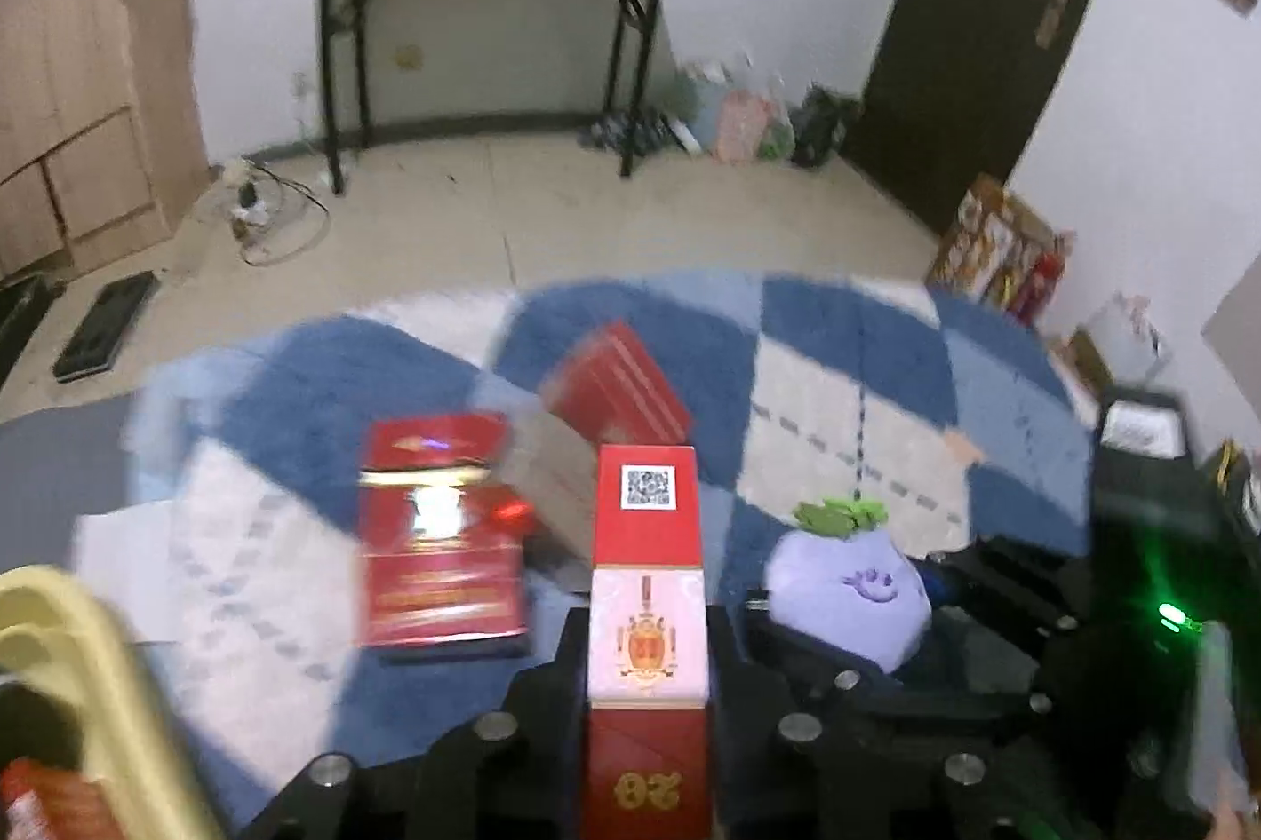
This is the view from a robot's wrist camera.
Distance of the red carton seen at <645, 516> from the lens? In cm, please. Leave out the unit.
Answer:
11.6
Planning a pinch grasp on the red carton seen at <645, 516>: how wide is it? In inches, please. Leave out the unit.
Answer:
0.9
